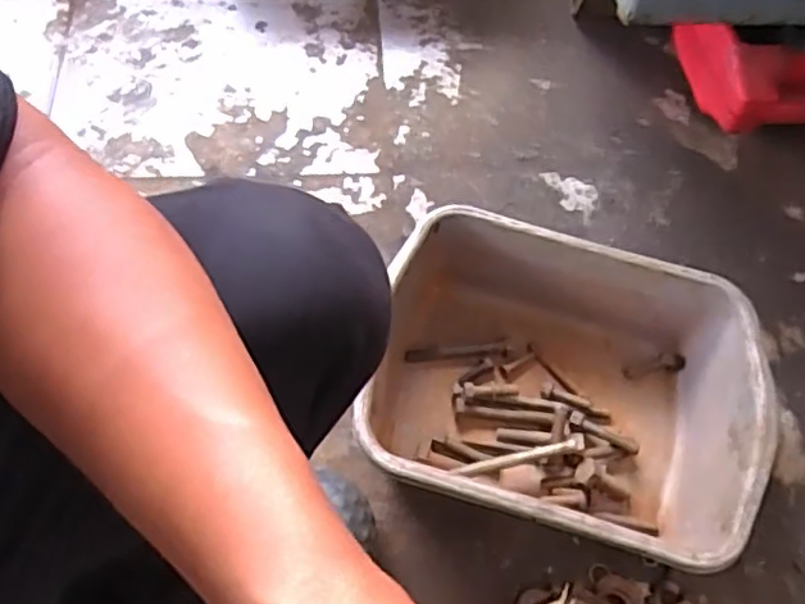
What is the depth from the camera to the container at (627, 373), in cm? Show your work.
Opposite edges: (390, 335), (776, 446)
Physical size across the view ≈ 38.0 cm
Apparent size = √((776 − 390)² + (446 − 335)²) = 402 px
Focal length ≈ 740 px
Depth = focal length × physical size / apparent size = 740 × 38.0 / 402 = 70.0 cm
